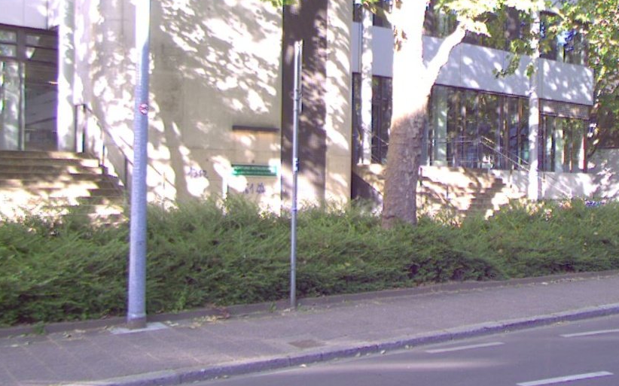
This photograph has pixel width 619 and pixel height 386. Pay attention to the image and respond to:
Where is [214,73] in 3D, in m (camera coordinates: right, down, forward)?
(-2.15, -2.69, 17.77)

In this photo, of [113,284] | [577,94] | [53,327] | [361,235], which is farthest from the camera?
[577,94]

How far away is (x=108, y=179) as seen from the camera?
17.1 metres

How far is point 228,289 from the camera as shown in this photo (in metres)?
9.22

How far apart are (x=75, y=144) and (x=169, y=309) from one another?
10181 millimetres

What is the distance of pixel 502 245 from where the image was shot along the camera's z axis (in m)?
12.7

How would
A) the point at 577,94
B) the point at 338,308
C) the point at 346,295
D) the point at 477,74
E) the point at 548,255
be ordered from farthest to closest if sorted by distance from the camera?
the point at 577,94
the point at 477,74
the point at 548,255
the point at 346,295
the point at 338,308

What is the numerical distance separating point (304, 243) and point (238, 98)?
330 inches

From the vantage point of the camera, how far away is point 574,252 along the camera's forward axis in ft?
41.9

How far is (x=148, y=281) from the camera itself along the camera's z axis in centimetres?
871

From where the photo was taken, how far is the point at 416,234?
11.2m

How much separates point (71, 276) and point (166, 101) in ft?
30.3

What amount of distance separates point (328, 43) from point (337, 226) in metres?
9.53

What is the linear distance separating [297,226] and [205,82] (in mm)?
8968

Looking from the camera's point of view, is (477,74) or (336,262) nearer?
(336,262)

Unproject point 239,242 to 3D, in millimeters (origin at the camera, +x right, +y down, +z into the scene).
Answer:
(-893, 621, 9838)

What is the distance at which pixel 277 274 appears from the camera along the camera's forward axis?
31.1 feet

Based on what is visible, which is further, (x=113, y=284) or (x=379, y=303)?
(x=379, y=303)

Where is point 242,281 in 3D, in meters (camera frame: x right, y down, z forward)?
(-0.79, 1.04, 9.24)

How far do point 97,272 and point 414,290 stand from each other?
4353 mm

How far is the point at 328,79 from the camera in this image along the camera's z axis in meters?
19.5

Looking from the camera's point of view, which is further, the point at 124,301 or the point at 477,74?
the point at 477,74

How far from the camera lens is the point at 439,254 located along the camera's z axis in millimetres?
10939
